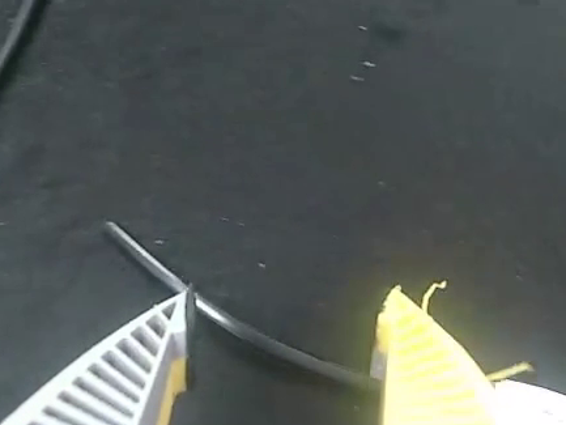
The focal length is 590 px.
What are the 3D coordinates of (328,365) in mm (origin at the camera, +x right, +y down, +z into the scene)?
(15, 50, 195)

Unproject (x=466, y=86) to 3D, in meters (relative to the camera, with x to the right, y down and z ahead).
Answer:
(0.087, -0.060, 0.291)

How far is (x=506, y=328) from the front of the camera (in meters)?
0.230

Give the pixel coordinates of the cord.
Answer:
(239, 330)

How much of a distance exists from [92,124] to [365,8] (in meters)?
0.152

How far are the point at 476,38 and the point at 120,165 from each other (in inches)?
7.85

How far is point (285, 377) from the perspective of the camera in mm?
190

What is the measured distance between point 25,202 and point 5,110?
3.6cm

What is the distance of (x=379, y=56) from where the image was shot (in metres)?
0.282

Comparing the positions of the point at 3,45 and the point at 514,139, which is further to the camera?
the point at 514,139

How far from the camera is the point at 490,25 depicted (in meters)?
0.319

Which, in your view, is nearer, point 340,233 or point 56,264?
point 56,264

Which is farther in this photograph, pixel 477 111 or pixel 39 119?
pixel 477 111

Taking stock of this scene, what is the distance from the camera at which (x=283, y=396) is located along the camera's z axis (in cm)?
18.6

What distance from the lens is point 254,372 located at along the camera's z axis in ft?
0.613

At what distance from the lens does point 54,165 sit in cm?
19.9

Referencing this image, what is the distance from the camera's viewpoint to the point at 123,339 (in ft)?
0.353

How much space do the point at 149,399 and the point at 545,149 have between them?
0.247 meters
